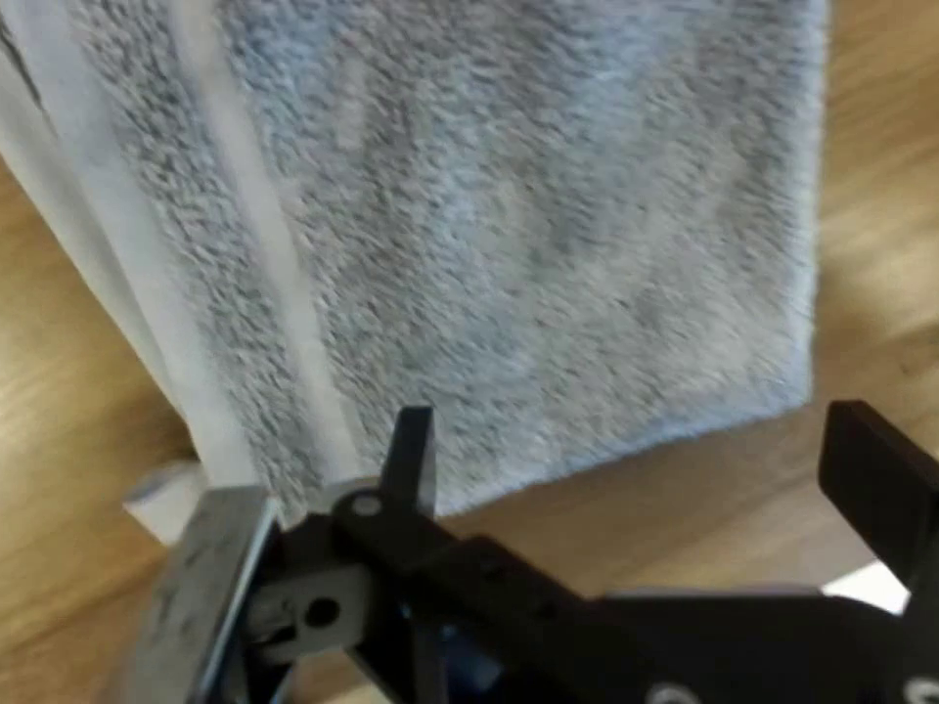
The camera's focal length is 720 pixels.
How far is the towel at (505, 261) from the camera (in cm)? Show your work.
True span: about 18.3 cm
Endpoints: (116, 261), (814, 261)
Span in pixels = 814 - 116 = 698 px
Distance from the camera = focal length * true span / span in pixels = 720 * 18.3 / 698 = 18.9 cm
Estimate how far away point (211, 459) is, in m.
0.20
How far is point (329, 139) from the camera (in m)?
0.17
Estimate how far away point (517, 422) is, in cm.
21.5
